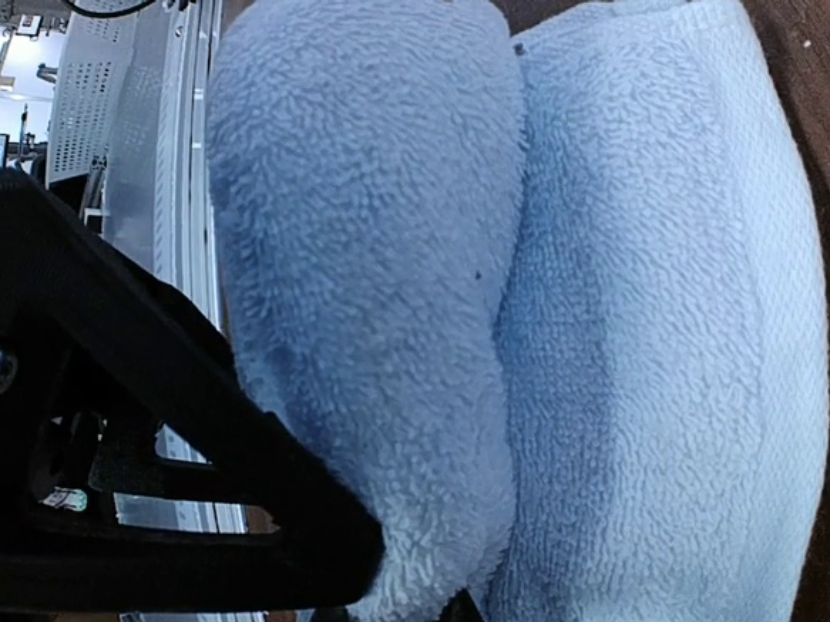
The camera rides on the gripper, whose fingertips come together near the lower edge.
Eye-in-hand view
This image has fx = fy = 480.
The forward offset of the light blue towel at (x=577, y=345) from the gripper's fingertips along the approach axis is 1.9 cm.
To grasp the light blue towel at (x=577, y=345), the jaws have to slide right.
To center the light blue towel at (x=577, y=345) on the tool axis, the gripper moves 3.5 cm right and 5.0 cm up.
